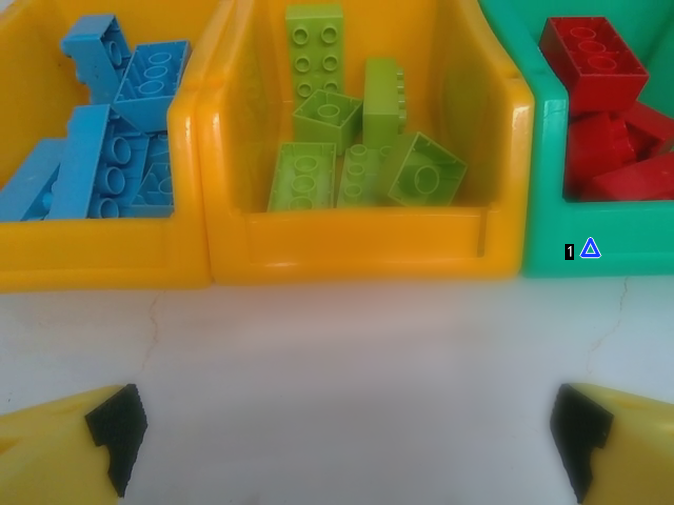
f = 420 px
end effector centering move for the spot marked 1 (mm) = 92 to the right; 7 up
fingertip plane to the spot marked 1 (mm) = 70
